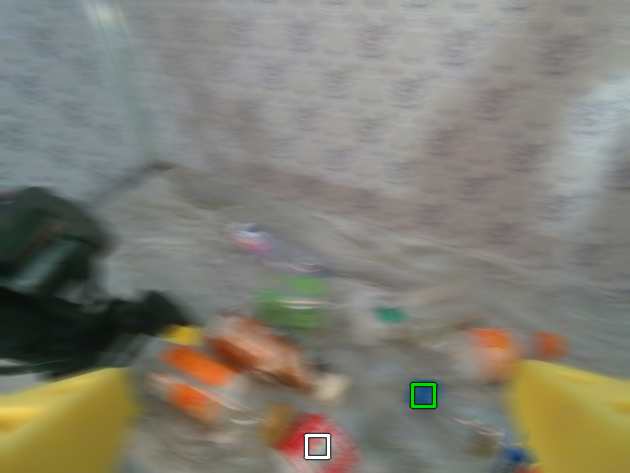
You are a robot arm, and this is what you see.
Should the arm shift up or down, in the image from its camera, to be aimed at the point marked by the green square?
down
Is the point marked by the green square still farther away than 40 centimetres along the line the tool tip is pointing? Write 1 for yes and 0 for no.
0
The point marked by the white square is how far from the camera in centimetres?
33.6
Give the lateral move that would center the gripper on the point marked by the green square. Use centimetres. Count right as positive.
10.9
